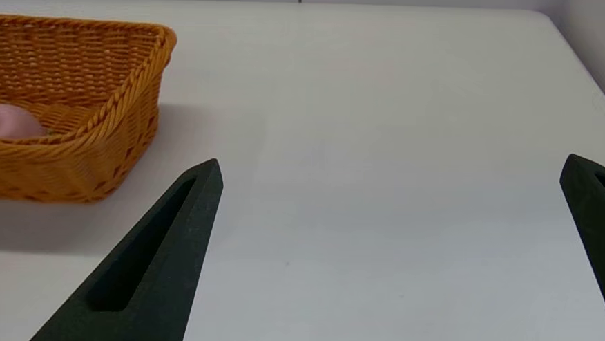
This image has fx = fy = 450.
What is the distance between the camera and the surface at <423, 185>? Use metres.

~0.346m

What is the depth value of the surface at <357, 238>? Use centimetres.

~30.3cm

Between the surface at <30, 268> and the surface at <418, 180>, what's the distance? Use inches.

~11.1in

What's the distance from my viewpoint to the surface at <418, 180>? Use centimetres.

~35.0cm

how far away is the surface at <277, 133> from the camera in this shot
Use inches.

~15.3in

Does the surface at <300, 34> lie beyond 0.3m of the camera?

yes

